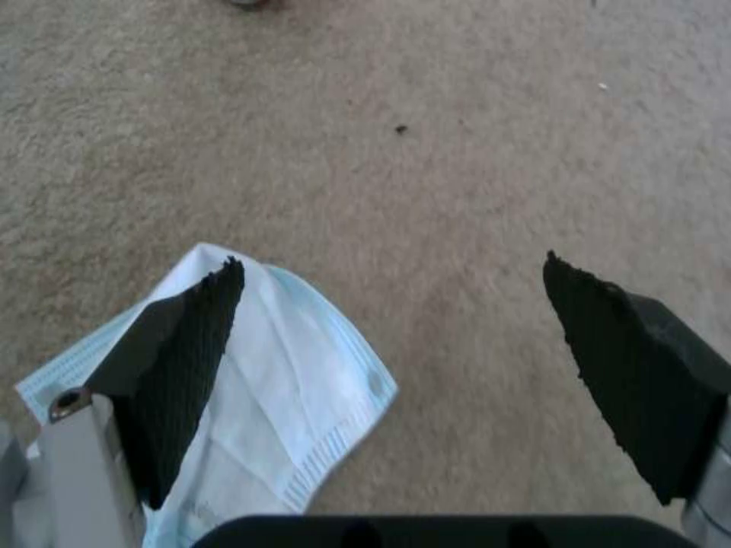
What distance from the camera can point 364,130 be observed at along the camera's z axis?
0.209 metres

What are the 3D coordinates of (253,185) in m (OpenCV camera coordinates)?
(-0.059, -0.035, 0.195)

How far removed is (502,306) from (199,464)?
137 mm

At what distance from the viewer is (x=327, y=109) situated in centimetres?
21.4

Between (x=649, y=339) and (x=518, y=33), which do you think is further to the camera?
(x=518, y=33)

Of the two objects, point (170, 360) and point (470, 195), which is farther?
point (470, 195)

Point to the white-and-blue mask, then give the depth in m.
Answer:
(289, 412), 0.142 m

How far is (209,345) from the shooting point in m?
0.099

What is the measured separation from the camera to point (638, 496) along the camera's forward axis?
0.143 meters

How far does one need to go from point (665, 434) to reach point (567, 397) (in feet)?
0.273

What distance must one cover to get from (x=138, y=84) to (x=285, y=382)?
0.168m

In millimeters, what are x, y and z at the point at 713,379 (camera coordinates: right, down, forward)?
(66, 15, 71)

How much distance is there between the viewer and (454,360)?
0.163 metres

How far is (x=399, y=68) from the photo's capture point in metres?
0.226

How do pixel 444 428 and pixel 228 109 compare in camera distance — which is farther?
pixel 228 109

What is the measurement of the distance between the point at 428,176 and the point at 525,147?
2.27 inches

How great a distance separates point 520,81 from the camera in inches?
8.82

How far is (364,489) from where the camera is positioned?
0.143m
